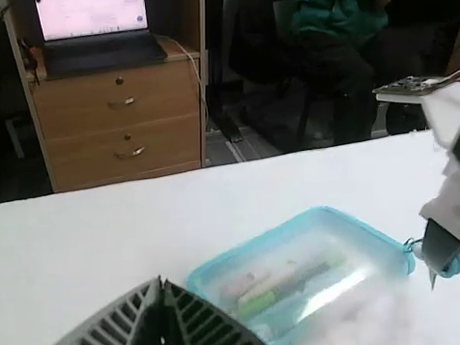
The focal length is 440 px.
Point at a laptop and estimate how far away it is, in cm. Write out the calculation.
Location: (92, 10)
Edge pixels: (41, 22), (145, 7)
Span in pixels = √((145 − 41)² + (22 − 7)²) = 105 px
True span ≈ 36.0 cm
Depth = focal length × true span / span in pixels = 440 × 36.0 / 105 = 150.9 cm
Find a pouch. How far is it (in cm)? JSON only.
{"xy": [295, 275], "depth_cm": 47.8}
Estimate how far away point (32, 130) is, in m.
2.14
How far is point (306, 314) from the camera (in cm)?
43.3
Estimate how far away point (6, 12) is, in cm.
119.6
